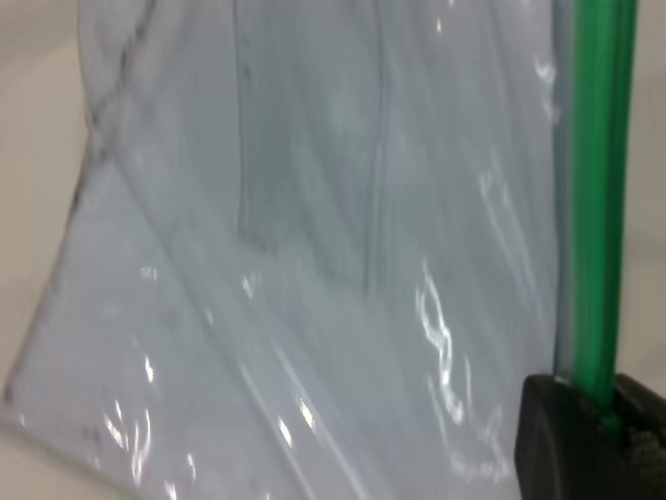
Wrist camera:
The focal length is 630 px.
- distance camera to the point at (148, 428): 23.6 cm
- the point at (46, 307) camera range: 27.2 cm
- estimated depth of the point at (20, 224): 29.6 cm
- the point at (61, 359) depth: 25.9 cm
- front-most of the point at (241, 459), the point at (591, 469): The point at (591, 469)
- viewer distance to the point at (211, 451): 22.5 cm
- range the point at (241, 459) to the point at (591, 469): 14.9 cm
